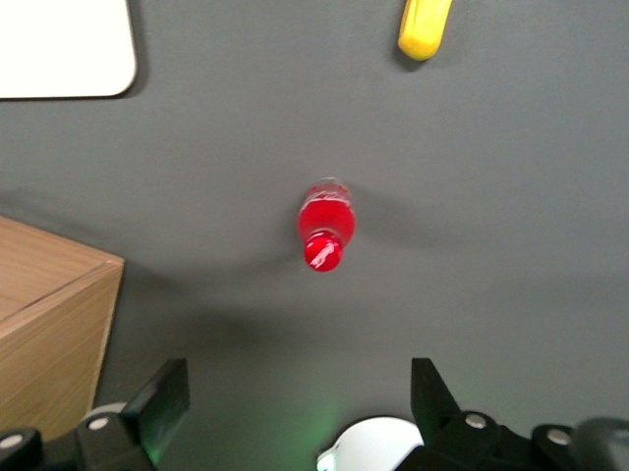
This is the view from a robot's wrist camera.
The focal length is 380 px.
As far as I can tell, the spot at pixel column 463, row 235 is 44.8 cm from the camera.
The depth at the spot at pixel column 96, row 255 is 45.2 cm.
A string stretched from the spot at pixel column 64, row 409 to the spot at pixel column 463, row 235 would measure 51.6 cm.
The image puts the spot at pixel column 48, row 407 at a depth of 40.5 cm.
The spot at pixel column 301, row 371 lies at roughly 51.0 cm from the camera.
The distance from the camera to the spot at pixel column 282, row 171 comes out to 43.2 cm.
The range from the camera to the spot at pixel column 64, row 409 is 44.4 cm.
